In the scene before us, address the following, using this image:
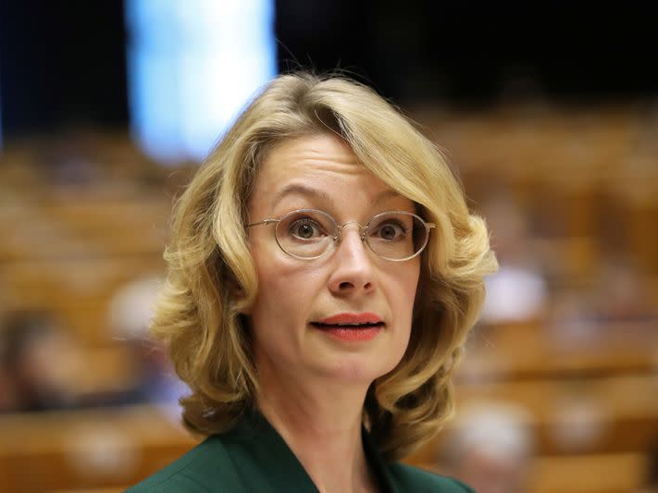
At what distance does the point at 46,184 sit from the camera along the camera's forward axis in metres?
12.8

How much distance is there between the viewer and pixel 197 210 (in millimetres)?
2209

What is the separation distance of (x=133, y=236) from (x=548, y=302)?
3172mm

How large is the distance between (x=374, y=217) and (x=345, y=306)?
0.10 m

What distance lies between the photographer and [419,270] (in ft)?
7.37

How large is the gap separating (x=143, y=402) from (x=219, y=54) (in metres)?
11.3

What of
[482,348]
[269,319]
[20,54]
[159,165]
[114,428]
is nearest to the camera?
[269,319]

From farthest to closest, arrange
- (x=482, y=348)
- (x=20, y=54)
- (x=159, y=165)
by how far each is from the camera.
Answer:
(x=20, y=54) > (x=159, y=165) > (x=482, y=348)

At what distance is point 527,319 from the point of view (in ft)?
23.8

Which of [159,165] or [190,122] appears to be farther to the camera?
[190,122]

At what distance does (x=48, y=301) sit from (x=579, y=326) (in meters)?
2.11

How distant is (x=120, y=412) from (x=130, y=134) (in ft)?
36.5

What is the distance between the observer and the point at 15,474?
17.4 feet

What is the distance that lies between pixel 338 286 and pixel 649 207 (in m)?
7.62

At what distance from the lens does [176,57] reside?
17.2 meters

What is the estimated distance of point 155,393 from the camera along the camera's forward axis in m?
6.14

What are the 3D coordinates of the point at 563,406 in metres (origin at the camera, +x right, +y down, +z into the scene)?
(0.67, 0.46, 6.11)

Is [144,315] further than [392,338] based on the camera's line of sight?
Yes

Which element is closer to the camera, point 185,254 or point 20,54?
point 185,254

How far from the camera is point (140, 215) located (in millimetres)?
11085

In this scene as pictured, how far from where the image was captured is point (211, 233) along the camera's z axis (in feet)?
6.97

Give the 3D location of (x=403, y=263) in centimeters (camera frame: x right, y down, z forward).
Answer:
(7, 2, 213)

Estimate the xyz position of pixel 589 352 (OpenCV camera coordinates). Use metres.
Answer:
(0.85, 0.35, 6.99)
